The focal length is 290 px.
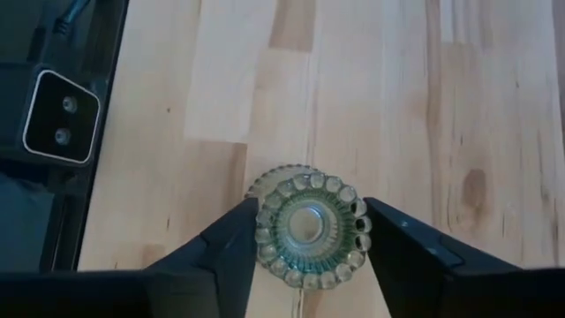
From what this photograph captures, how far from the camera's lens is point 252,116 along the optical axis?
19.0 centimetres

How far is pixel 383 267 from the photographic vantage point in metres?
0.09

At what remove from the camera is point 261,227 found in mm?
93

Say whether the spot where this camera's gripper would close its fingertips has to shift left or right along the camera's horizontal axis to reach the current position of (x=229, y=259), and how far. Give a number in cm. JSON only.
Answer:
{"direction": "left", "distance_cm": 2.4}

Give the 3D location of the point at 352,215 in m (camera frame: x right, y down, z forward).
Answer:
(0.022, 0.019, 0.094)

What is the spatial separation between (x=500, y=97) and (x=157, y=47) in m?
0.24

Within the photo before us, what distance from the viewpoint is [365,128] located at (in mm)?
193

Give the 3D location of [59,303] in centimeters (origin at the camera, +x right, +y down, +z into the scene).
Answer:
(-2.8, 1.7, 3.4)

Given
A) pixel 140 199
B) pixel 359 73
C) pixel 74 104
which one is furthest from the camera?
pixel 359 73

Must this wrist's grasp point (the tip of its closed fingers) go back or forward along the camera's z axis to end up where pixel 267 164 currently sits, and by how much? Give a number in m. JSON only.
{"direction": "forward", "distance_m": 0.077}

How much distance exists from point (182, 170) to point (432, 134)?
0.552 feet

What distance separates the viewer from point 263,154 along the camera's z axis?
0.612ft

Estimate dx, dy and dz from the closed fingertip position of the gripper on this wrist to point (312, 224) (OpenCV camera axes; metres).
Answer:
(-0.002, 0.003, -0.013)

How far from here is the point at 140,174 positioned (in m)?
0.18

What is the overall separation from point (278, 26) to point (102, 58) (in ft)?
0.40

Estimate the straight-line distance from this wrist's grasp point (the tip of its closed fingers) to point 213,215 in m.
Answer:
0.09

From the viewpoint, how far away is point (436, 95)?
0.20m

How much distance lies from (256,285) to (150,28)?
185 mm

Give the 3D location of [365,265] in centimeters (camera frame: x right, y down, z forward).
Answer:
(4.9, 6.6, 17.9)

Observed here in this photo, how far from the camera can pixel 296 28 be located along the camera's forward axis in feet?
0.66

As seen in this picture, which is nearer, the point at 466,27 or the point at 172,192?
the point at 172,192

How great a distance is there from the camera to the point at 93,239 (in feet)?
0.57

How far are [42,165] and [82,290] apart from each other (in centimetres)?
18.4

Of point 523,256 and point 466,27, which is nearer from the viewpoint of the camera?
point 523,256

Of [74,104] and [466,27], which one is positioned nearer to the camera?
[74,104]

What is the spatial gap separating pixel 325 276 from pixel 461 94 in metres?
0.18

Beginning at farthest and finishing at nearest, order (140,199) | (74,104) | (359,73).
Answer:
(359,73)
(140,199)
(74,104)
